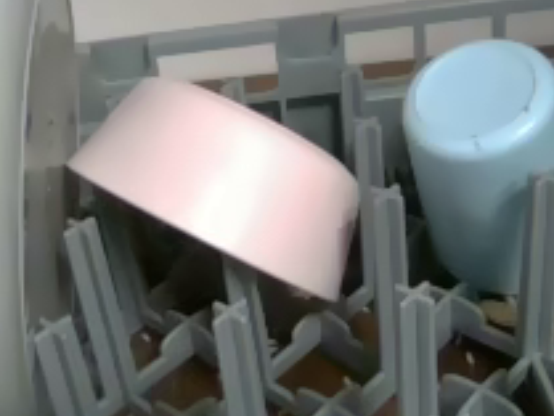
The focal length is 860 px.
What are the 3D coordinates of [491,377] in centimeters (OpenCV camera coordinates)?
(7.7, 6.1, 32.1)

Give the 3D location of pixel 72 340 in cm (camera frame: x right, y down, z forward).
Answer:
(-6.2, 4.0, 25.9)

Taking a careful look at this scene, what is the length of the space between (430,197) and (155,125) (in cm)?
11.0

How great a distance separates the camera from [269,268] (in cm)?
29.2

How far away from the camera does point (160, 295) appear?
38.8cm

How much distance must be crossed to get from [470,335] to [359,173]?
0.096 m

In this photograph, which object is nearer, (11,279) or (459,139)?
(11,279)

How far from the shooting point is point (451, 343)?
35.7 cm

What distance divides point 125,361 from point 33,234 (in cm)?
9.1

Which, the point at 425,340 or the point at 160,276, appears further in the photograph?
the point at 160,276

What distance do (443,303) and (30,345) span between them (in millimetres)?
173

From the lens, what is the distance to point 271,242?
0.293 m

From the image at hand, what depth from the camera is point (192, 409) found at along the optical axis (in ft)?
1.043

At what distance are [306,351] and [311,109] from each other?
0.146 metres

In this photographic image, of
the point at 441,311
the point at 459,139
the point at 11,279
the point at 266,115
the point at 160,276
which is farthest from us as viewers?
the point at 266,115

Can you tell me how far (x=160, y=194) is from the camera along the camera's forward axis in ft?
0.949

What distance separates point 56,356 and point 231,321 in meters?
0.053

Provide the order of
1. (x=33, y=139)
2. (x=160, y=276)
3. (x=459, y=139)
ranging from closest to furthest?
(x=33, y=139) → (x=459, y=139) → (x=160, y=276)

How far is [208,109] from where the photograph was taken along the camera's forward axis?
0.996 feet

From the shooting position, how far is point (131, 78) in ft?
1.439

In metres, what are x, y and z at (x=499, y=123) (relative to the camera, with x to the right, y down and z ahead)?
(0.078, -0.030, 0.305)

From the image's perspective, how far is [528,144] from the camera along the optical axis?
11.95 inches
